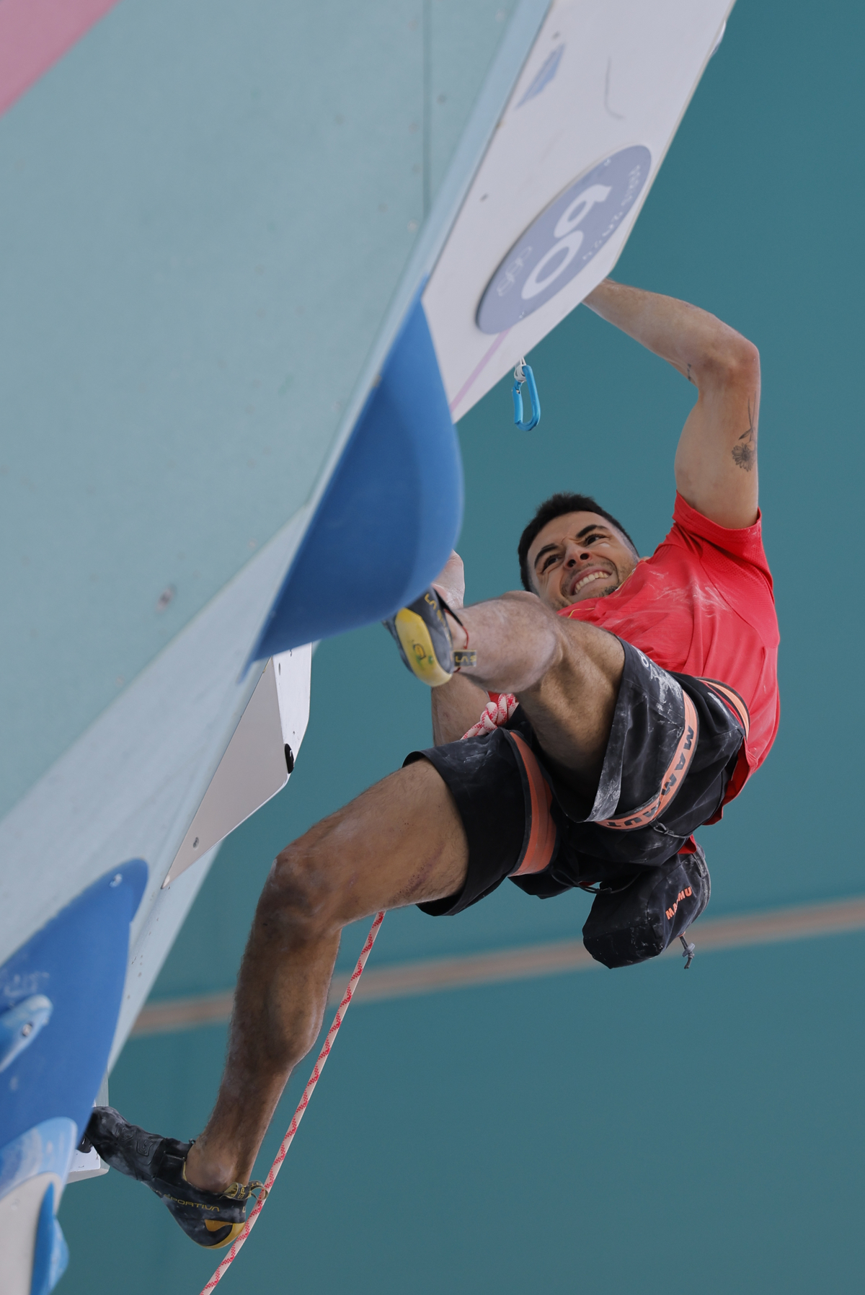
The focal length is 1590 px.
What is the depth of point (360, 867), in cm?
218.6
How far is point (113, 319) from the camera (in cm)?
144.8
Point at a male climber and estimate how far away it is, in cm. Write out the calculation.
Position in the image: (540, 772)
Endpoints: (171, 1205), (754, 351)
Size in pixels = √((754 − 171)² + (1205 − 351)²) = 1034 px
Actual size ≈ 149.1 cm
Depth = focal length × actual size / size in pixels = 1590 × 149.1 / 1034 = 229.3 cm
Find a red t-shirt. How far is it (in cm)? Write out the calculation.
Position in the image: (705, 618)
Endpoints: (676, 496), (772, 743)
Size in pixels = √((772 − 676)² + (743 − 496)²) = 265 px
Actual size ≈ 42.1 cm
Depth = focal length × actual size / size in pixels = 1590 × 42.1 / 265 = 252.6 cm
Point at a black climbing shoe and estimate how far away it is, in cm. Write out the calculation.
Position in the image: (170, 1177)
Endpoints: (91, 1117), (238, 1231)
Size in pixels = √((238 − 91)² + (1231 − 1117)²) = 186 px
Actual size ≈ 26.2 cm
Depth = focal length × actual size / size in pixels = 1590 × 26.2 / 186 = 224.0 cm
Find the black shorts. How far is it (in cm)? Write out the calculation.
Position in the image: (628, 798)
Endpoints: (421, 904), (747, 717)
Size in pixels = √((747 − 421)² + (904 − 717)²) = 376 px
Actual size ≈ 54.3 cm
Depth = focal length × actual size / size in pixels = 1590 × 54.3 / 376 = 229.6 cm
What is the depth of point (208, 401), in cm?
147.5
